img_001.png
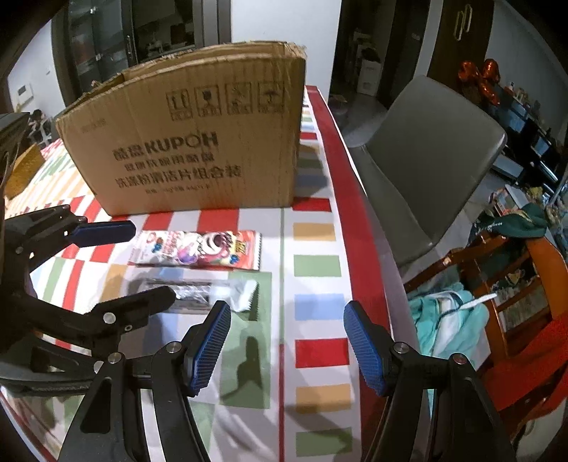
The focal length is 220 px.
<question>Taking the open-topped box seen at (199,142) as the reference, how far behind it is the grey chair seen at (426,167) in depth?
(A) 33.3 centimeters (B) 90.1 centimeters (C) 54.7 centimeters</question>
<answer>A</answer>
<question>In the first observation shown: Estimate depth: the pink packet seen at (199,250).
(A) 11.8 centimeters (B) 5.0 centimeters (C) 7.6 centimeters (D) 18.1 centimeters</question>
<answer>D</answer>
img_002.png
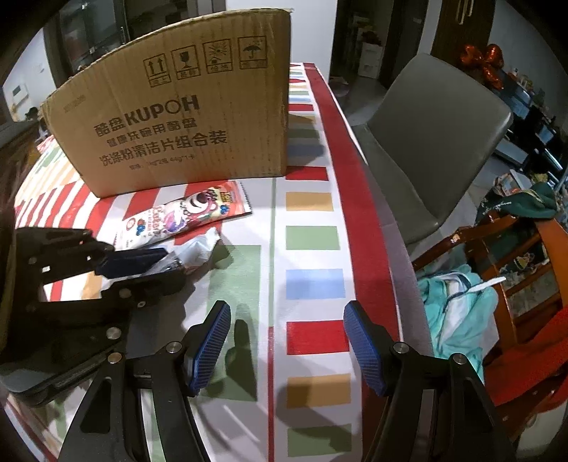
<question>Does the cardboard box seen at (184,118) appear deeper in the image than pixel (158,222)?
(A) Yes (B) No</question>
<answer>B</answer>
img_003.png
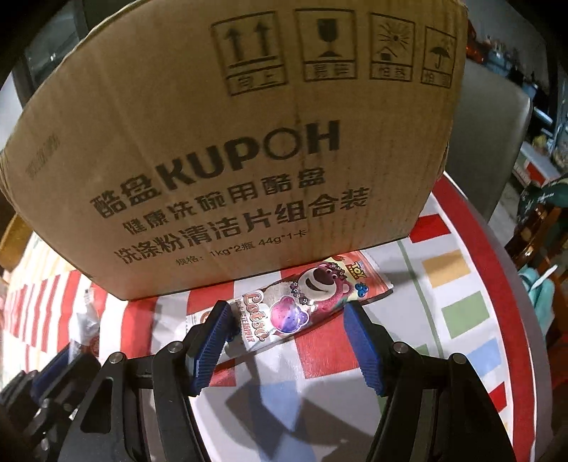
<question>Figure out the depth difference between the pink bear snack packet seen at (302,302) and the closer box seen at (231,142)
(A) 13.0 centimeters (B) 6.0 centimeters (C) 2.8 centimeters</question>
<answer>B</answer>
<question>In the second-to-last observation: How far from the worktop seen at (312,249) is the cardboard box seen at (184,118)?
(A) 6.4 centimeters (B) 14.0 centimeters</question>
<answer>B</answer>
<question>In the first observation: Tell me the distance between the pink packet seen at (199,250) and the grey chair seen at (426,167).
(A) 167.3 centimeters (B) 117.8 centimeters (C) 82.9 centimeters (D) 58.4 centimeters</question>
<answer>D</answer>
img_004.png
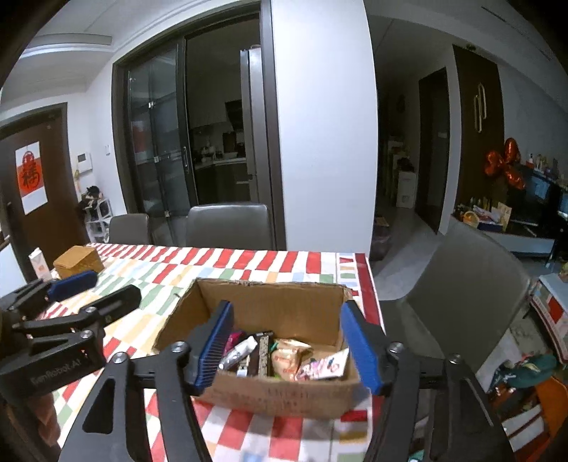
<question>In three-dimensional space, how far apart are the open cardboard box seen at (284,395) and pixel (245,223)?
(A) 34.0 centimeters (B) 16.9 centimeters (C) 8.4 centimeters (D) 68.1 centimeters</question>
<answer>D</answer>
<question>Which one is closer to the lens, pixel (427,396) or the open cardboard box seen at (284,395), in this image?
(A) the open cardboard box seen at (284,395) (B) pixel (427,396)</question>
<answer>A</answer>
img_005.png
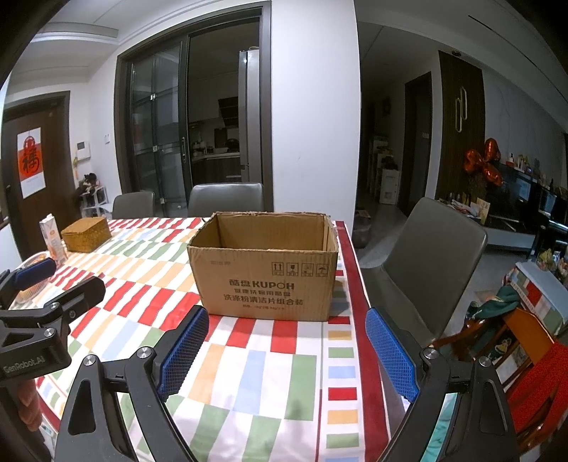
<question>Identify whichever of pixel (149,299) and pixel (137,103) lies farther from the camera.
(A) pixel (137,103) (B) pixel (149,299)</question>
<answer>A</answer>
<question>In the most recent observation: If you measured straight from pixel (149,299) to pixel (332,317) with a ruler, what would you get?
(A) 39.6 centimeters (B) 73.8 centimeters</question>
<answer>A</answer>
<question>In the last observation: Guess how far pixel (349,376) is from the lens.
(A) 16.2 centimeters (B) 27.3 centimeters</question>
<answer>B</answer>
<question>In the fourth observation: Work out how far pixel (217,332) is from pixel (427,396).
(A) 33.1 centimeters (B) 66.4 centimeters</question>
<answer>B</answer>
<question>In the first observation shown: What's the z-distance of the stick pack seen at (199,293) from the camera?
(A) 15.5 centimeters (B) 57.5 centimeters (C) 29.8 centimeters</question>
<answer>A</answer>
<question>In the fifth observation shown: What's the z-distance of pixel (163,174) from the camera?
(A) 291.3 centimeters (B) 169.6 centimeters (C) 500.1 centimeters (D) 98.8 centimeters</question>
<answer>B</answer>
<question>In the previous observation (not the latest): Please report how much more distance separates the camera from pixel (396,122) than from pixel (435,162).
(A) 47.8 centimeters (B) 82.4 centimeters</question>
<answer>B</answer>
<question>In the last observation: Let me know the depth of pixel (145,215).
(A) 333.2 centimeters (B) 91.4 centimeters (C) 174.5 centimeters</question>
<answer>B</answer>
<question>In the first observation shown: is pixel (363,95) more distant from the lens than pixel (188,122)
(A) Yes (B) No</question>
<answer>A</answer>
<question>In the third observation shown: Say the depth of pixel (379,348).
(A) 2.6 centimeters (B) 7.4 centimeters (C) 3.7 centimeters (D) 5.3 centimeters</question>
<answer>B</answer>
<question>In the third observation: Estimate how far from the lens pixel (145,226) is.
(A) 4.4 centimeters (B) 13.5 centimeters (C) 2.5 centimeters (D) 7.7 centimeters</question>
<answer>D</answer>
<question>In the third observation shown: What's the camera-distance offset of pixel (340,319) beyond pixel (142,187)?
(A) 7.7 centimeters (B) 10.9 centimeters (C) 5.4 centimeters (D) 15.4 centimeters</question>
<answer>C</answer>
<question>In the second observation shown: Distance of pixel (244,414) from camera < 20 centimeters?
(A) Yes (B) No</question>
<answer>A</answer>
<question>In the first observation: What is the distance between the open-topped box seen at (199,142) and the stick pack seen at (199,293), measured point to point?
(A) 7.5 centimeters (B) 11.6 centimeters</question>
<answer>B</answer>
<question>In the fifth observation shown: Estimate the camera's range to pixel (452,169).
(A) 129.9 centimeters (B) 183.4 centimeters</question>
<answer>B</answer>
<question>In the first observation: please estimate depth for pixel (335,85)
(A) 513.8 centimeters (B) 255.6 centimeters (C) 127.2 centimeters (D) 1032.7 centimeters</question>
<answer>B</answer>
